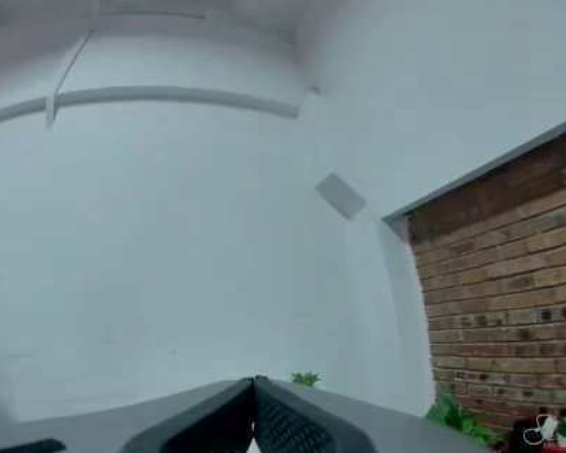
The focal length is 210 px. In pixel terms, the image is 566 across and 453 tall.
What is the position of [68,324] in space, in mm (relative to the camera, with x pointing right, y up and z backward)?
(-637, -258, -408)

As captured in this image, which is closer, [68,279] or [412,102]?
[68,279]

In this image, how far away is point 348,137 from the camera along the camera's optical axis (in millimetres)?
1075

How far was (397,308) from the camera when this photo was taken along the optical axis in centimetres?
79.2

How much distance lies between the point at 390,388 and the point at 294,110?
142.6cm

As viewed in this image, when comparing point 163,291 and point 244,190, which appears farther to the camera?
point 244,190

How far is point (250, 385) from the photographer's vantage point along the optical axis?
0.272 feet

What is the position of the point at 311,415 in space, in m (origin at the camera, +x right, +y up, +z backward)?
(0.012, -0.064, -0.057)

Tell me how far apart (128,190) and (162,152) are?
212mm

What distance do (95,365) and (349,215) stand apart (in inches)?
45.56

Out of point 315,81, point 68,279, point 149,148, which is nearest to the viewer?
point 68,279

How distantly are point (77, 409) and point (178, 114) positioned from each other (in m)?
1.185

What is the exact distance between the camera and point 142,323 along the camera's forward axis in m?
0.516

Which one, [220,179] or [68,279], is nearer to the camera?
[68,279]

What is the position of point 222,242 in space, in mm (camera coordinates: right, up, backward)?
(-214, -51, -736)

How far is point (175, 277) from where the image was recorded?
61.7cm

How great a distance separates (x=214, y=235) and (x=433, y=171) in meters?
0.821

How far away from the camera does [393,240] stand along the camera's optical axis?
0.927 meters

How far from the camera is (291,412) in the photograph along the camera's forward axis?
0.203 feet

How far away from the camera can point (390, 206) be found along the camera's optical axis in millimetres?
868

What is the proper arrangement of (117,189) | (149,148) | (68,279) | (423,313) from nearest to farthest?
(68,279)
(117,189)
(149,148)
(423,313)

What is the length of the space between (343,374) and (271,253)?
0.582 meters

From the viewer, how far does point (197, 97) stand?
93.7 centimetres
